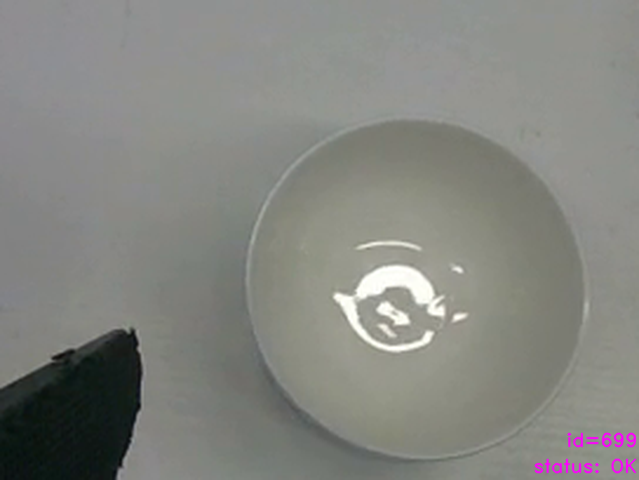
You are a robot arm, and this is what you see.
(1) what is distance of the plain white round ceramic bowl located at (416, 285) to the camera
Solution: 367 millimetres
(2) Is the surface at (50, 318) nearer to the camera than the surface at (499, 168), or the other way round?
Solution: the surface at (499, 168)
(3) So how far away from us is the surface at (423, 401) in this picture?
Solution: 353 millimetres
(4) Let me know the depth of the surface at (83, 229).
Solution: 394 millimetres
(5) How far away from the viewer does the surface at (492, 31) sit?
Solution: 434 millimetres
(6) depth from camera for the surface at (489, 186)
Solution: 331 millimetres
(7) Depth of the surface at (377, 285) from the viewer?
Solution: 369 millimetres
